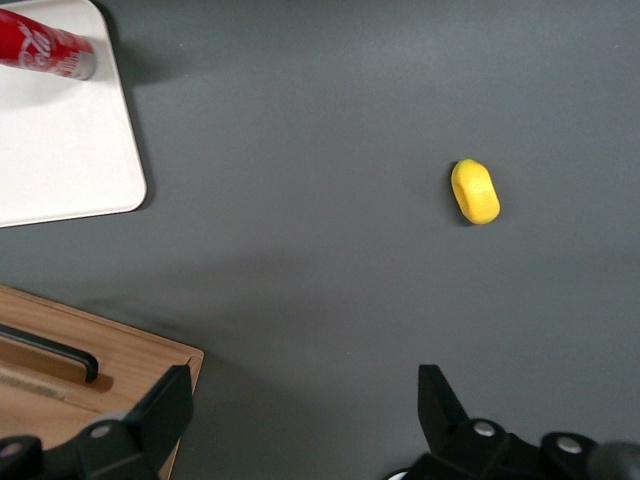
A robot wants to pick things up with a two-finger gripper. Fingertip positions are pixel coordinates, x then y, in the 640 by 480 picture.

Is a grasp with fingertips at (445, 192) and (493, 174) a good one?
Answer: Yes

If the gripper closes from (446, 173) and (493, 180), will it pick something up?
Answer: Yes

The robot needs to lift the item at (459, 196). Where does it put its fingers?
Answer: [[448, 199], [494, 182]]

